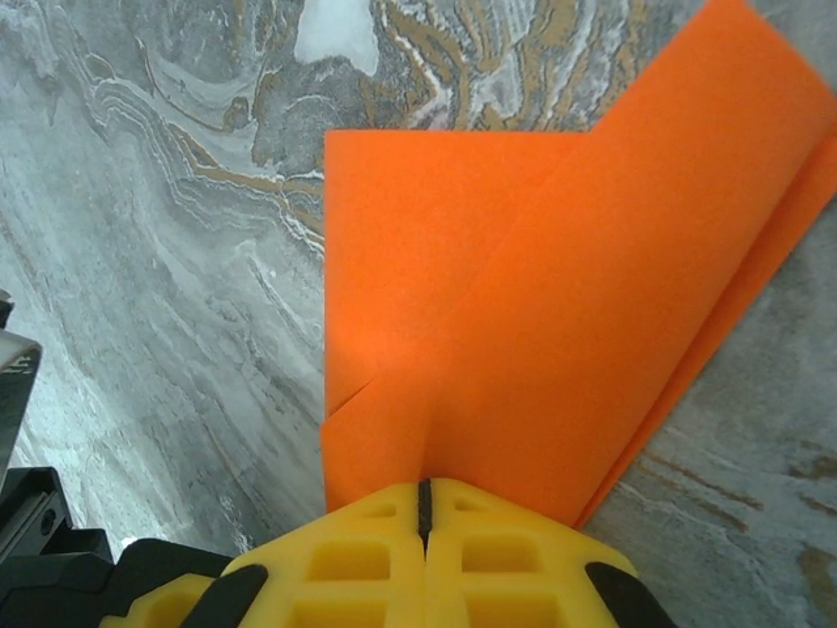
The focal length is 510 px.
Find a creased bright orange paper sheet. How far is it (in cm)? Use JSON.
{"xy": [532, 288], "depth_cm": 7.3}
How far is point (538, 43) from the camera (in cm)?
7.0
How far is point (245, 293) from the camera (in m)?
0.12
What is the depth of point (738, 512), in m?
0.07
